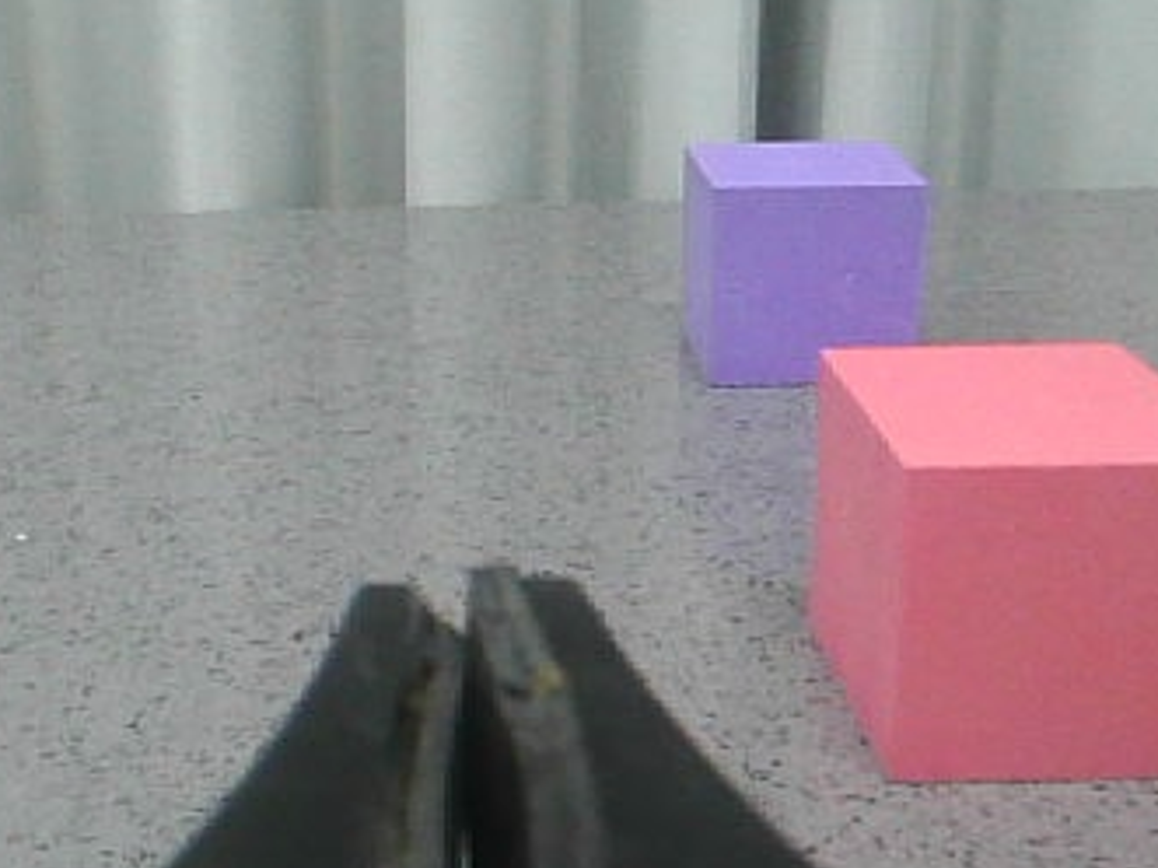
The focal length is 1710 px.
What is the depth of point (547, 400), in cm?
48.7
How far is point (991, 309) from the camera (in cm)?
56.3
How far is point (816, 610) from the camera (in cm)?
35.2
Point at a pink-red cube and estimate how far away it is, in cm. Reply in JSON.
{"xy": [1033, 537], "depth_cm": 28.8}
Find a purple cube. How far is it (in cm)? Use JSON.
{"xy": [809, 232], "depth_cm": 48.4}
